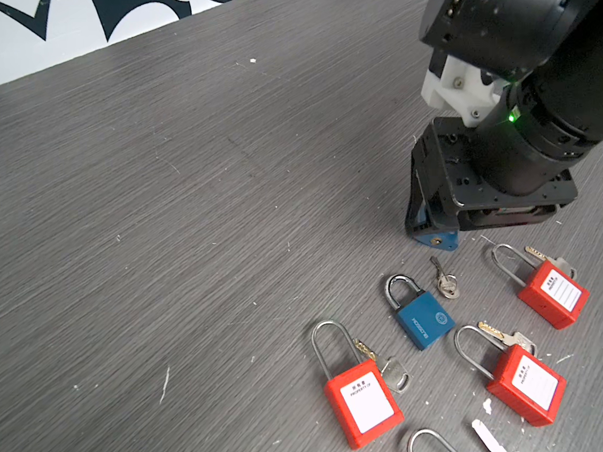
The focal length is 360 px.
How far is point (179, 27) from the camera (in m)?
0.443
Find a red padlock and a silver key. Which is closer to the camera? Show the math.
Red padlock: pixel (368, 412), depth ≈ 24.5 cm
Silver key: pixel (560, 263), depth ≈ 35.8 cm
Comparison: 24.5 < 35.8
Closer to the camera: red padlock
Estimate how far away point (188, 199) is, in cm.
32.7
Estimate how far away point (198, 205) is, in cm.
32.5
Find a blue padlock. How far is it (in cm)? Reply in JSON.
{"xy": [424, 319], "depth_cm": 29.2}
